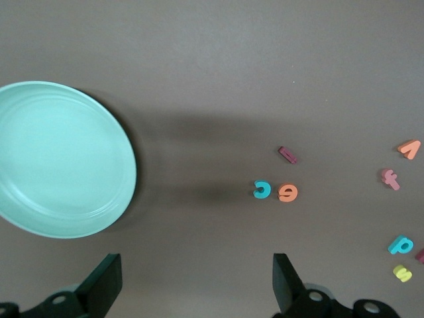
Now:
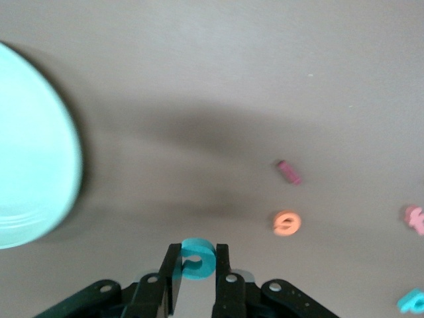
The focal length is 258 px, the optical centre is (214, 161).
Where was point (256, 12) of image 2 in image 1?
[249, 43]
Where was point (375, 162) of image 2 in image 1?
[351, 139]
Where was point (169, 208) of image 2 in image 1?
[201, 193]
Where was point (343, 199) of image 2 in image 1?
[331, 170]
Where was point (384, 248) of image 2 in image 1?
[369, 204]
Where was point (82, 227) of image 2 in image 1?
[137, 215]
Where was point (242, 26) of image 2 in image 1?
[239, 54]
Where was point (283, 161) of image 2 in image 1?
[282, 147]
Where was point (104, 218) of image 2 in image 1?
[153, 207]
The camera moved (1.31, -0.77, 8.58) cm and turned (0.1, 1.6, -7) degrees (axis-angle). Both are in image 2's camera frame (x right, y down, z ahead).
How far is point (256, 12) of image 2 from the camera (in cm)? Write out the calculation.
Match in image 1: (249, 43)
Lens distortion: small
Without the rotation = (249, 43) rotated by (-0.1, -1.6, 7) degrees = (256, 49)
Shift in y = 49 - 12 = 37 px
Pixels from centre = 49 - 161 = -112 px
Depth = (focal length * move down - pixels from centre * move ahead) / shift = (258 * (-0.77) - (-112) * 8.58) / 37 = (-198.66 - (-960.96)) / 37 = 762.3 / 37 = 20.6 cm
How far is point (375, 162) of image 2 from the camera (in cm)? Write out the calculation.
Match in image 1: (351, 139)
Lens distortion: small
Without the rotation = (351, 139) rotated by (-0.1, -1.6, 7) degrees = (343, 156)
Shift in x = 343 - 375 = -32 px
Pixels from centre = 343 - 214 = 129 px
Depth = (focal length * move right - pixels from centre * move ahead) / shift = (258 * 1.31 - 129 * 8.58) / (-32) = (337.98 - 1106.82) / (-32) = -768.84 / (-32) = 24.0 cm
